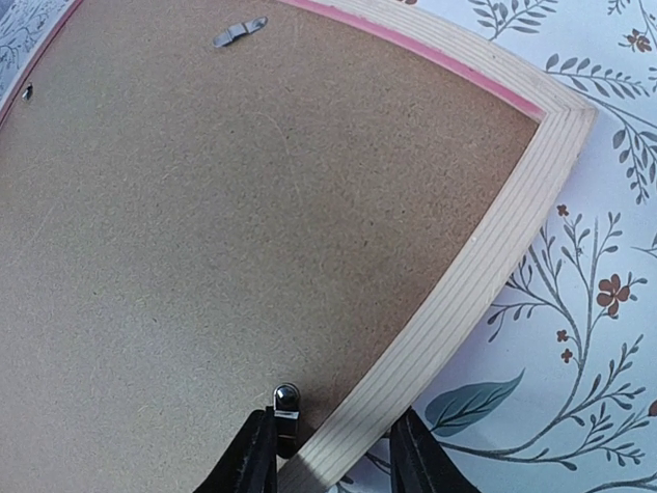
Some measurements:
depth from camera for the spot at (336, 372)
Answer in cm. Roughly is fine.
10
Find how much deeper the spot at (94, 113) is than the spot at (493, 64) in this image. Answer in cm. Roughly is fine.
5
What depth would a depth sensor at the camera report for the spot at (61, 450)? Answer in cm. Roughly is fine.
12
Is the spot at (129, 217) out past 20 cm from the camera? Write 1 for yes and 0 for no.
0
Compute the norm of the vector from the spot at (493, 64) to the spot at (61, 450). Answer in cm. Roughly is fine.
25
